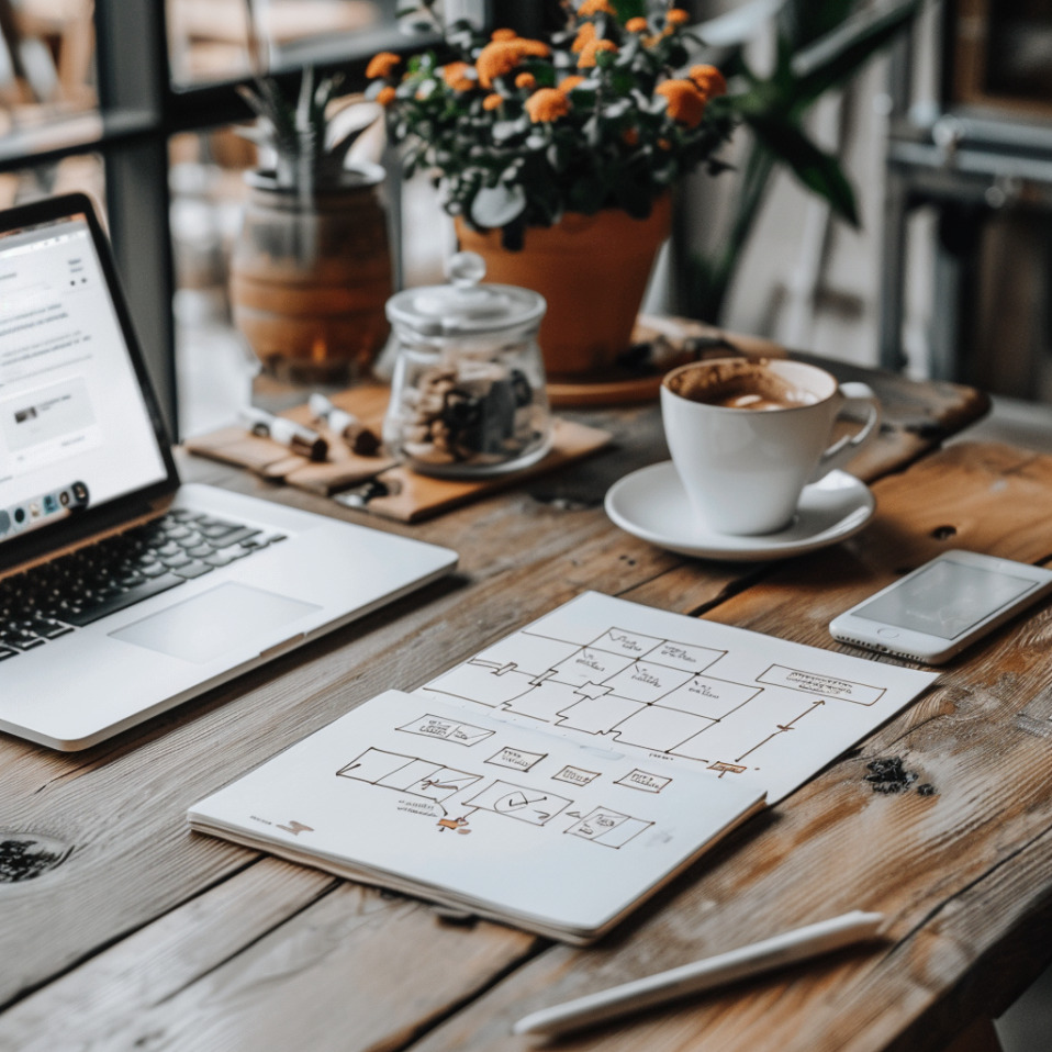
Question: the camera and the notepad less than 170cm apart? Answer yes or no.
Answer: yes

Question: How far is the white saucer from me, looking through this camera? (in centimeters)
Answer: 120.5cm, roughly.

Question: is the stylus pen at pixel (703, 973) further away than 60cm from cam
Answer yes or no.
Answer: yes

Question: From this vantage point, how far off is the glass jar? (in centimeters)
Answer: The depth is 128.8cm.

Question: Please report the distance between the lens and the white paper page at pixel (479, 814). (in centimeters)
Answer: Depth: 94.2cm.

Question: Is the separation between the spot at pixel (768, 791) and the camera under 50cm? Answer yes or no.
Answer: no

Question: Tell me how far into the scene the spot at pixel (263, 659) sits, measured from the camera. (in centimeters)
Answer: Maybe 107.4cm.

